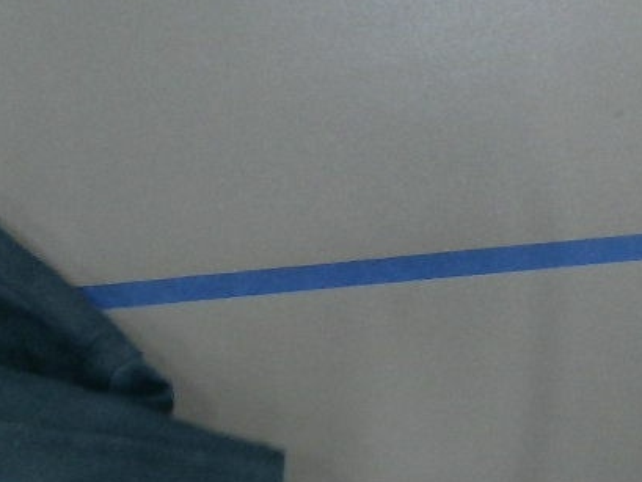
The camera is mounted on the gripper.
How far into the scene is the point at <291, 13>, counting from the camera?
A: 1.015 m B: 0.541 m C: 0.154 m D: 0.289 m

D

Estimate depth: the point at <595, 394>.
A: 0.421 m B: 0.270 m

B

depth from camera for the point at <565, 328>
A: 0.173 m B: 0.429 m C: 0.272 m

C

